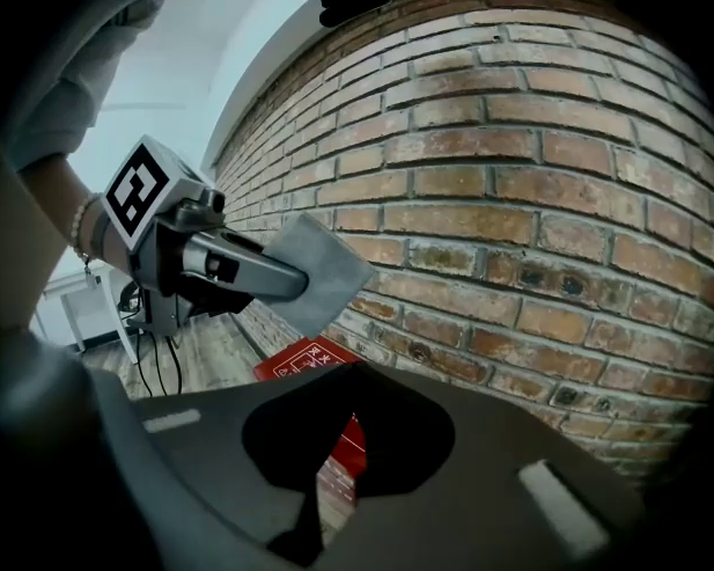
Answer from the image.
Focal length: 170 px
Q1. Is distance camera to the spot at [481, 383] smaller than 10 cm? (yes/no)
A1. No

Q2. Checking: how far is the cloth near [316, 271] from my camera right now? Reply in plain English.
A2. Looks like 15.8 cm.

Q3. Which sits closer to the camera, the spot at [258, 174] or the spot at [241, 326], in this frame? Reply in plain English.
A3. The spot at [258, 174], by the look of it.

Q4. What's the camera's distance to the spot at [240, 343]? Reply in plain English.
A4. Somewhere near 120.1 cm.

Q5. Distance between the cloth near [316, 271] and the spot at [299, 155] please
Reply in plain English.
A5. The distance is about 44.7 cm.

